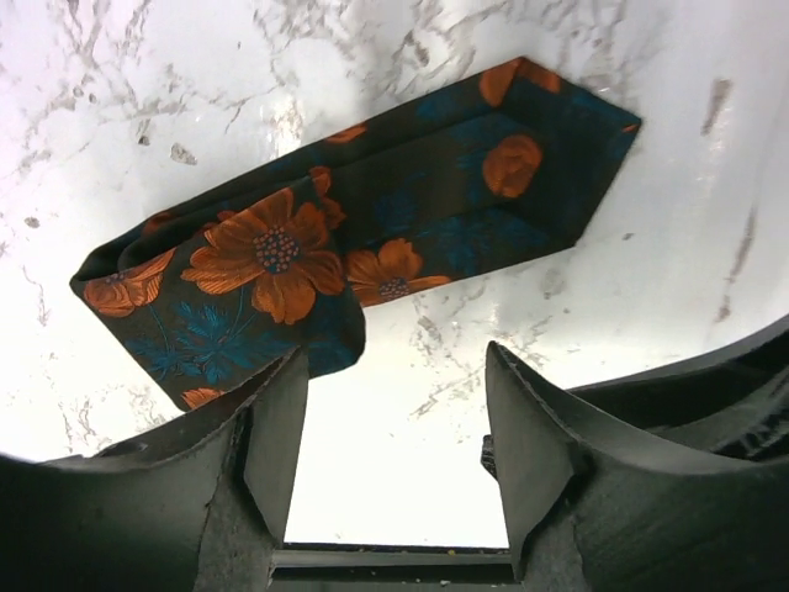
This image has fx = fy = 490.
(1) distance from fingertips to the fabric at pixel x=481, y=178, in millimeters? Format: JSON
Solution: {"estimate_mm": 80}
